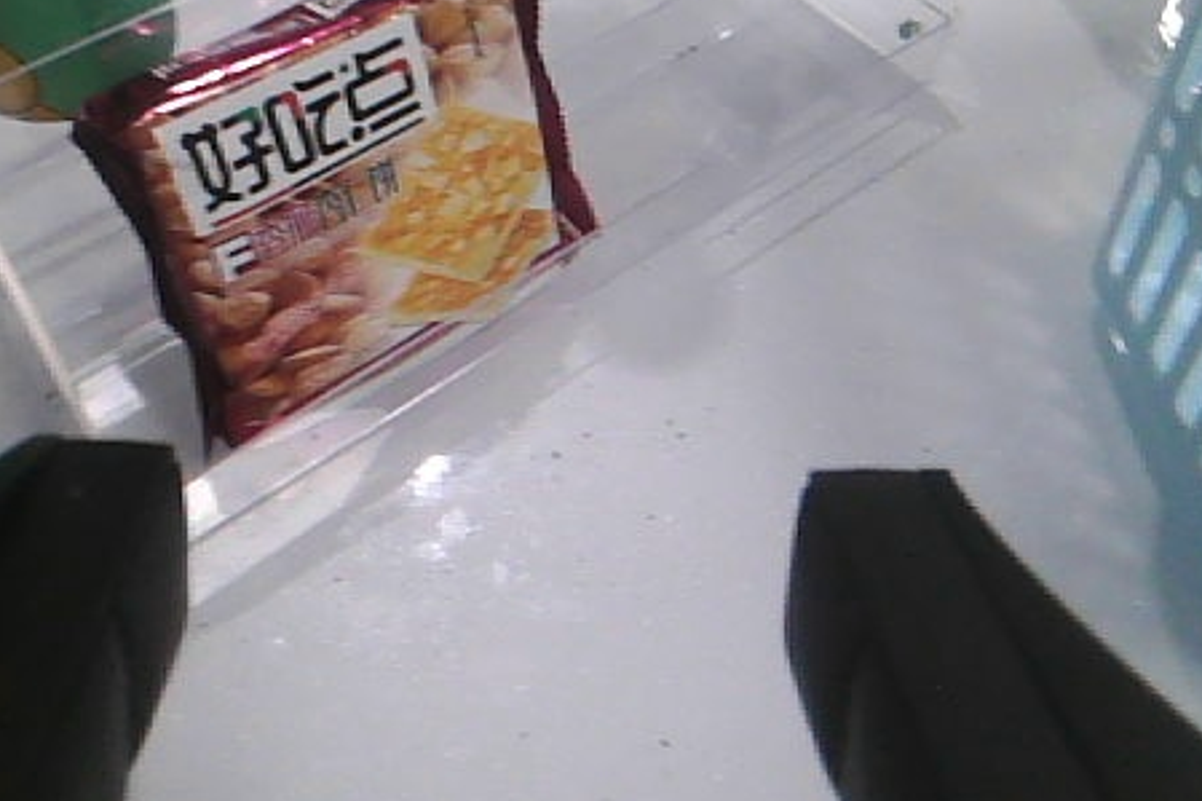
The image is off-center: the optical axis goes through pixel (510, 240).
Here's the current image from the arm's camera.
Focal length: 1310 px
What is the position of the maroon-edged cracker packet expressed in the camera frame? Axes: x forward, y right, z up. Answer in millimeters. 374, -48, 17
